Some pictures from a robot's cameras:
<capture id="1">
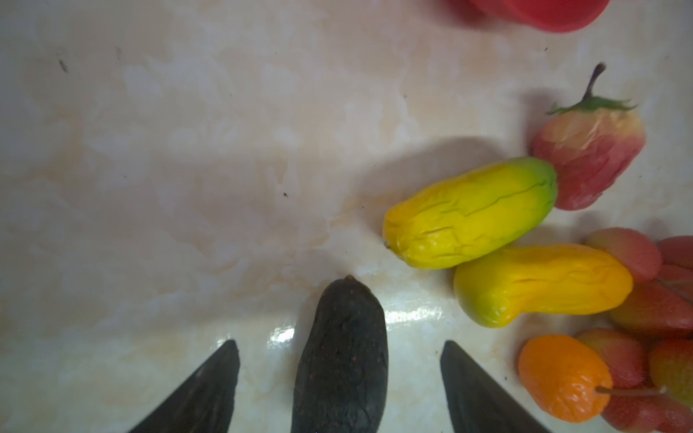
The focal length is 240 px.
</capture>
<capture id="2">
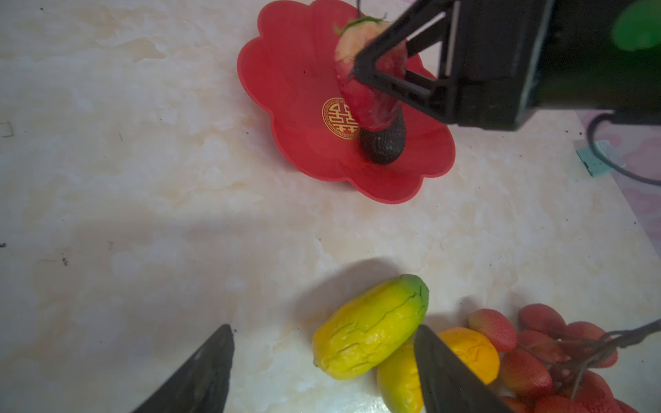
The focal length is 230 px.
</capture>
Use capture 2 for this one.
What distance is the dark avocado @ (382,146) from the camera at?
Somewhere near 0.242 m.
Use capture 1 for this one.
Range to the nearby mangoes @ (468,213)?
Approximately 0.122 m.
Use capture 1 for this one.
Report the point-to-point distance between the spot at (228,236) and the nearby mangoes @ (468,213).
About 0.133 m apart.
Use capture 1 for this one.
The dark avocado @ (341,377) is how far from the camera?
I'd say 0.115 m.
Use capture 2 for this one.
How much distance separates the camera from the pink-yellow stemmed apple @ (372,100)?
0.175 m.
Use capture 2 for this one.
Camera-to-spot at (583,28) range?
It's 0.085 m away.
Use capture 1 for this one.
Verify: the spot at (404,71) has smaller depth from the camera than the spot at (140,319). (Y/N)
N
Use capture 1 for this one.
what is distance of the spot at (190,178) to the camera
Depth: 0.139 m.
